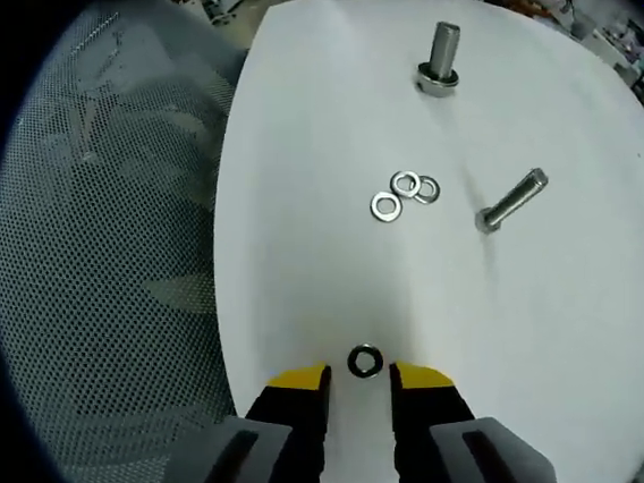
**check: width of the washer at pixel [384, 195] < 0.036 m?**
yes

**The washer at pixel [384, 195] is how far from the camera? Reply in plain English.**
The z-distance from the camera to the washer at pixel [384, 195] is 14.4 cm.

